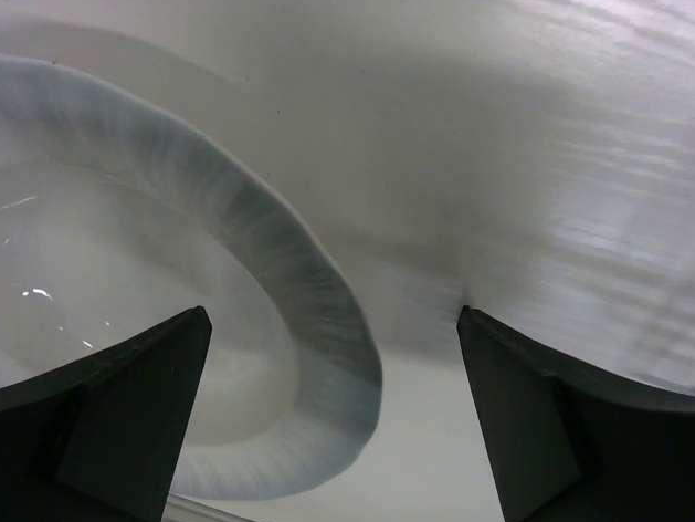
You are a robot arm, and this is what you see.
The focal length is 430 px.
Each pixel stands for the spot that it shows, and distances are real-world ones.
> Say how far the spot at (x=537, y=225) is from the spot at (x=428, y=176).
3.5 cm.
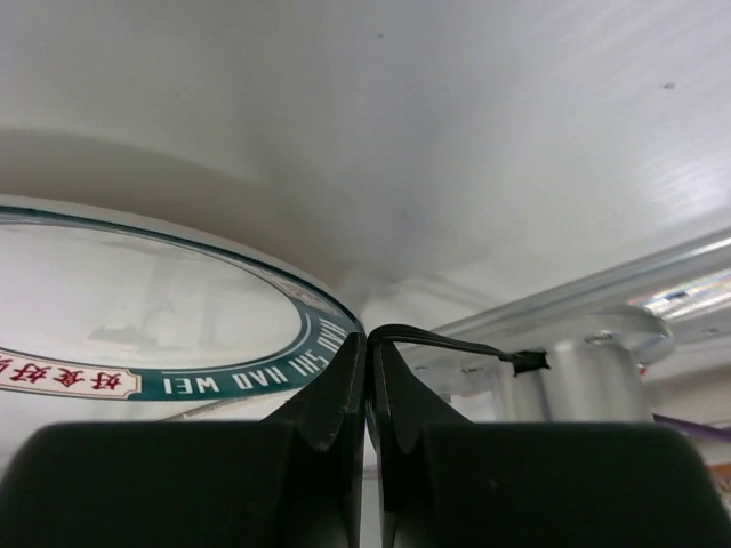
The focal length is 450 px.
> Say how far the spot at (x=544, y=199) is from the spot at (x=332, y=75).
6.8 cm.
